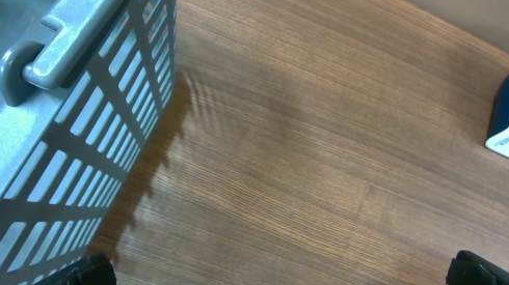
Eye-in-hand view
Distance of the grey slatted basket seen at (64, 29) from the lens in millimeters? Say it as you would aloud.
one hundred eight millimetres
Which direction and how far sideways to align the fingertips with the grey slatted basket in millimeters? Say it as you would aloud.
left seventy millimetres
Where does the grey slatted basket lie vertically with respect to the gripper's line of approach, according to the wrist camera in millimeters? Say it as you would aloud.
up sixty millimetres
